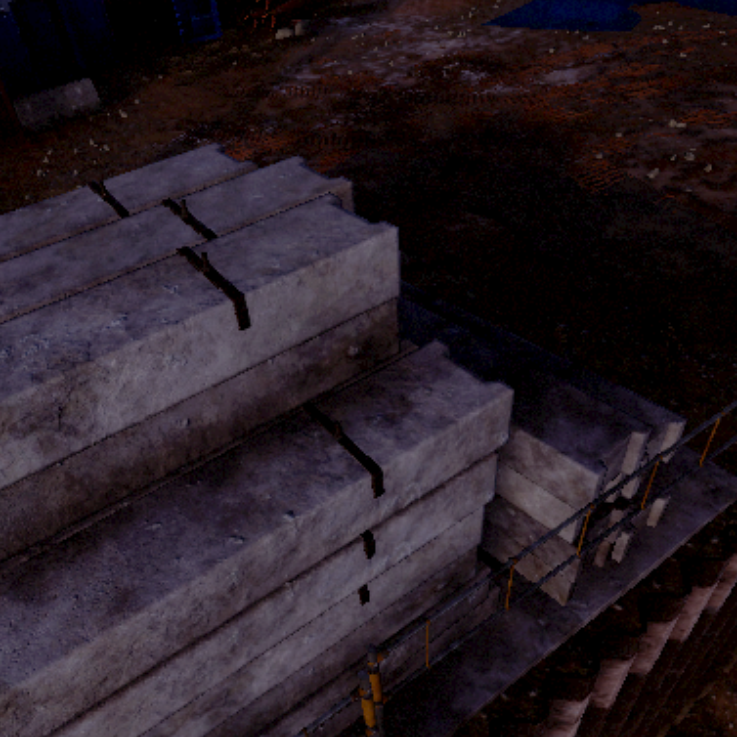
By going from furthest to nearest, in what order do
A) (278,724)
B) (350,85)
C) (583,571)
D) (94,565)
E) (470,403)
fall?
(350,85) → (583,571) → (278,724) → (470,403) → (94,565)

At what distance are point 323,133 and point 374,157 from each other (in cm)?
185

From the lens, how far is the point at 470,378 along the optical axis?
10.8ft

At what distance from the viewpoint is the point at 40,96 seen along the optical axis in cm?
1456

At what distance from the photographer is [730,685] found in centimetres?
972

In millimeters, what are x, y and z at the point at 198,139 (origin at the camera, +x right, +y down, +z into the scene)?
(-3692, -4871, 13411)

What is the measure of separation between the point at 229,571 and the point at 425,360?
1541 mm

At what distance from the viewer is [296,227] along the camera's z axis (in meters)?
3.11

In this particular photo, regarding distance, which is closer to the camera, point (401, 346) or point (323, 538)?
point (323, 538)

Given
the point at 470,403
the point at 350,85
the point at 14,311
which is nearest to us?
the point at 14,311

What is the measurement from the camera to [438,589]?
12.6ft

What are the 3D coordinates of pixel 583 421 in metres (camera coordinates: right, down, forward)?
(1.34, 0.35, 4.06)

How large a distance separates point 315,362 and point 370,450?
1.75 ft

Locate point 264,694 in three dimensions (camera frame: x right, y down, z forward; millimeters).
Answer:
(-559, 1746, 3215)

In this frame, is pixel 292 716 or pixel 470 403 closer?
pixel 470 403

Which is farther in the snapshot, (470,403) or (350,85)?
(350,85)

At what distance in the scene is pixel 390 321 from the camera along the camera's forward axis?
3.33 m

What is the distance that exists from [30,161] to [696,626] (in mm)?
14447

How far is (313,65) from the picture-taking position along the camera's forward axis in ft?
55.8

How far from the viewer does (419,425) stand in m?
3.06

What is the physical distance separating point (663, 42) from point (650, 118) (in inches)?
191

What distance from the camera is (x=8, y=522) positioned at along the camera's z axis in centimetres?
248

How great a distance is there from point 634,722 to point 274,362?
6.40 meters
